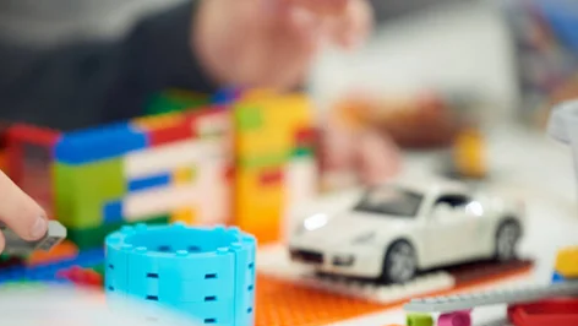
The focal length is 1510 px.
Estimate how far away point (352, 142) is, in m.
0.920
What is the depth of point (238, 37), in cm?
88.7
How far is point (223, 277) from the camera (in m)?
0.623
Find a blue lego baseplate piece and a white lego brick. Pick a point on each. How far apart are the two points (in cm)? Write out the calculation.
Blue lego baseplate piece: pixel (32, 272), depth ≈ 71.6 cm
White lego brick: pixel (169, 157), depth ≈ 77.2 cm
Gap in the image plane ≈ 8.6 cm
Depth gap = 77.2 − 71.6 = 5.6 cm
Straight-line distance = √(gap in the image plane² + depth gap²) = √(8.6² + 5.6²) = 10.3 cm
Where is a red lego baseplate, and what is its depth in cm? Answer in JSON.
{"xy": [338, 307], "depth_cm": 68.1}
